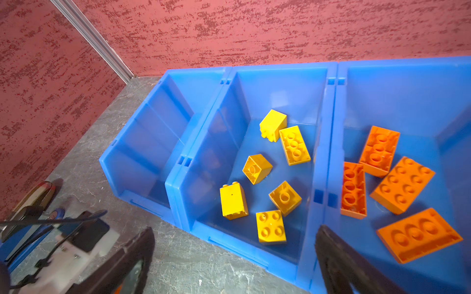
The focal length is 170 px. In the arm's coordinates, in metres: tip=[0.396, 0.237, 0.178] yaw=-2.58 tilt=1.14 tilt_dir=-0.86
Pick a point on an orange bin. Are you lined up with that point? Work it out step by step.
Orange bin: pixel (408, 84)
Spot straight below the gripper: (262, 255)
Error right in the image ≈ 0.195 m
Error up in the image ≈ 0.148 m
Image right, in the arm's axes = (cos(yaw), sin(yaw)) = (cos(-2.58), sin(-2.58)) = (-0.846, -0.533)
Image up, in the arm's axes = (-sin(yaw), cos(yaw)) = (0.533, -0.846)
Move = error right × image right + error up × image up = 0.195 × (-0.846, -0.533) + 0.148 × (0.533, -0.846) = (-0.086, -0.229) m
Target = tip + move = (0.396, 0.237) + (-0.086, -0.229) = (0.310, 0.008) m
Length of the move = √((-0.086)² + (-0.229)²) = 0.245 m
Lined up (within 0.02 m)? 0.245 ≥ 0.02, so no
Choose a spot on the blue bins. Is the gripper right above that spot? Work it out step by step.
Blue bins: pixel (280, 76)
Spot straight below the gripper: (262, 255)
Error right in the image ≈ 0.060 m
Error up in the image ≈ 0.204 m
Image right, in the arm's axes = (cos(yaw), sin(yaw)) = (cos(-2.58), sin(-2.58)) = (-0.846, -0.533)
Image up, in the arm's axes = (-sin(yaw), cos(yaw)) = (0.533, -0.846)
Move = error right × image right + error up × image up = 0.060 × (-0.846, -0.533) + 0.204 × (0.533, -0.846) = (0.058, -0.205) m
Target = tip + move = (0.396, 0.237) + (0.058, -0.205) = (0.454, 0.032) m
Length of the move = √(0.058² + (-0.205)²) = 0.213 m
Lined up (within 0.02 m)? 0.213 ≥ 0.02, so no
